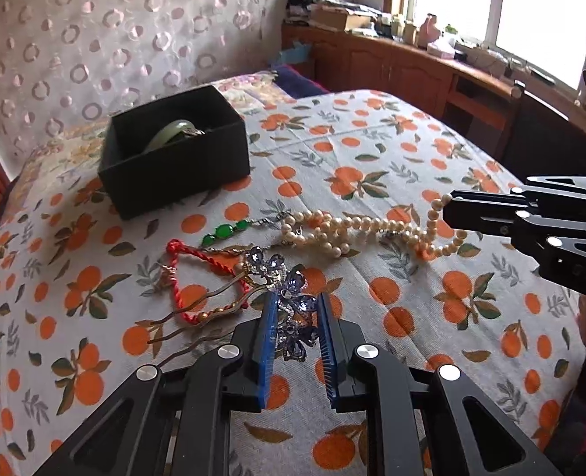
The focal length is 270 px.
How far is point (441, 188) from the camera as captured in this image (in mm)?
238

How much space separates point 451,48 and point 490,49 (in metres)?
0.310

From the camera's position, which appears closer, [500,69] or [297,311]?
[297,311]

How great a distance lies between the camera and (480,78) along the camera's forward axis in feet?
2.664

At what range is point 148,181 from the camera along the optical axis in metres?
0.192

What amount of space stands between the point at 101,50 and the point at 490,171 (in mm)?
2129

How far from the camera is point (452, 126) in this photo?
1.189 m

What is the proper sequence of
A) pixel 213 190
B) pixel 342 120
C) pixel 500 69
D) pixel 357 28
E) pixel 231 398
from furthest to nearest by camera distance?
pixel 357 28, pixel 500 69, pixel 342 120, pixel 213 190, pixel 231 398

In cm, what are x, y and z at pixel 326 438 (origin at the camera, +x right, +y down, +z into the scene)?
(1.7, 10.5, 11.1)

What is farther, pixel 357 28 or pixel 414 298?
pixel 357 28

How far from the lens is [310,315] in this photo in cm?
12.1

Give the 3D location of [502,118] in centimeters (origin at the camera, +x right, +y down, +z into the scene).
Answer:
(90.9, -51.5, 82.2)

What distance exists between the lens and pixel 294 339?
4.61 inches

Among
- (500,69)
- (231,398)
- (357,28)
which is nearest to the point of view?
(231,398)

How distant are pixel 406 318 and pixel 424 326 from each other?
0.014 m

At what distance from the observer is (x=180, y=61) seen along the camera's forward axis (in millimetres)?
1541

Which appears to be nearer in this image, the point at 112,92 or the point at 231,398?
the point at 231,398

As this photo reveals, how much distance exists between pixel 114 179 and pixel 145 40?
1932 mm

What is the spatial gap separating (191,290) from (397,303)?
136 mm

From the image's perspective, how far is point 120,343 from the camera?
140 mm

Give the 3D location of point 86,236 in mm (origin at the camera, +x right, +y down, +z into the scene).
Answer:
(-192, -1, 196)

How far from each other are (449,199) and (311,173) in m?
0.137

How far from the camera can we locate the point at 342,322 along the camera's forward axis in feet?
0.320
